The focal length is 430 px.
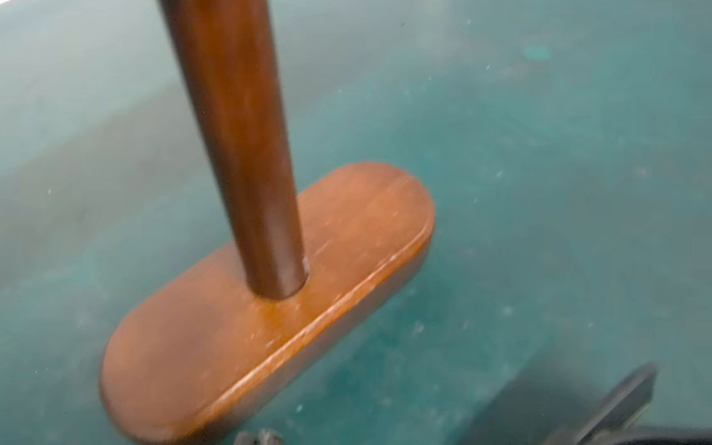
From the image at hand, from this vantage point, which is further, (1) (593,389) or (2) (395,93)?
(2) (395,93)

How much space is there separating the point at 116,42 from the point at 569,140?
25.4cm

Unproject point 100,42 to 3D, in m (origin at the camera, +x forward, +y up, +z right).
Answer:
(0.250, 0.111, -0.167)

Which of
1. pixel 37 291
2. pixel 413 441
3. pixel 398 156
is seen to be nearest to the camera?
pixel 413 441

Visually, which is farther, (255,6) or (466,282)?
(466,282)

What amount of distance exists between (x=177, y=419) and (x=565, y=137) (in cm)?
17.5

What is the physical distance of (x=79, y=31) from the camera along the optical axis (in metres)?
0.260

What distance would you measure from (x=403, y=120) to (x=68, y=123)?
172 mm

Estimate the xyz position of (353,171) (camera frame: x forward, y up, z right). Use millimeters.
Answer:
(159, 17, -3)

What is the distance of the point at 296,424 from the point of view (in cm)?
12.1

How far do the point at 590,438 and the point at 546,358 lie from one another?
3.3cm

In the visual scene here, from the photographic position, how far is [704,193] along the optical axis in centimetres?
17.7

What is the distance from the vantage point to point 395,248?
13.8cm

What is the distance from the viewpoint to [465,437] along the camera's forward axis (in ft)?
0.403

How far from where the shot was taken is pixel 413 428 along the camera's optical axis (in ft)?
0.404

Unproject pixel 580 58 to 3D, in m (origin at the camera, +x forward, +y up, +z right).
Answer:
(0.228, 0.072, 0.100)

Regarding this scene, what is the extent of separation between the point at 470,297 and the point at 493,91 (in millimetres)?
104

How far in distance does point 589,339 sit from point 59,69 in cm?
29.2

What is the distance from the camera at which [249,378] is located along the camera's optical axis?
0.112 metres

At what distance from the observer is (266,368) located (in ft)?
0.374

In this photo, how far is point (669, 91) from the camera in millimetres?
211

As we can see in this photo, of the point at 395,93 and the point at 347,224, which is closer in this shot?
the point at 347,224

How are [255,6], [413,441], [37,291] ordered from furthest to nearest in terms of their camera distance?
[37,291]
[413,441]
[255,6]
